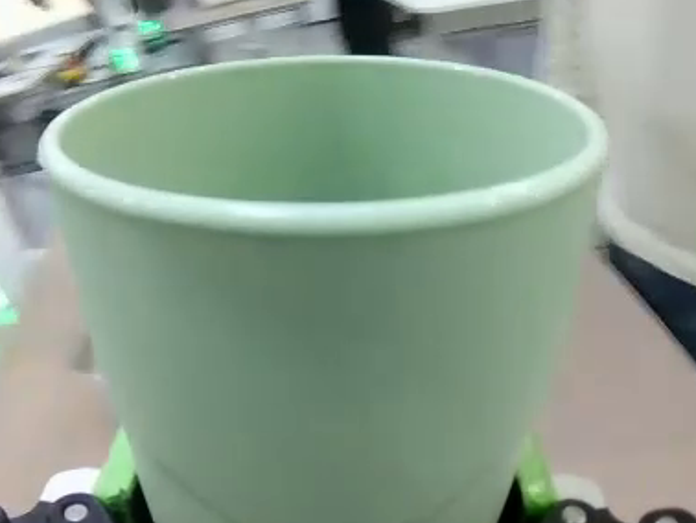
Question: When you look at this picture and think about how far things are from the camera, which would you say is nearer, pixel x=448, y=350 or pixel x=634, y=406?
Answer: pixel x=448, y=350

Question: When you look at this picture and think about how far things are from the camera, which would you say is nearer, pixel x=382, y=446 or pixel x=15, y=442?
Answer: pixel x=382, y=446

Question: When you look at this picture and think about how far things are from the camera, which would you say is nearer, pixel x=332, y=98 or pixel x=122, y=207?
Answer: pixel x=122, y=207

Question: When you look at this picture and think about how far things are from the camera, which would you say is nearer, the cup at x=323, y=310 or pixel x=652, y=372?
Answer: cup at x=323, y=310

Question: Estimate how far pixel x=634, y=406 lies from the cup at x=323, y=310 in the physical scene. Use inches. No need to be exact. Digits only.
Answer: 17

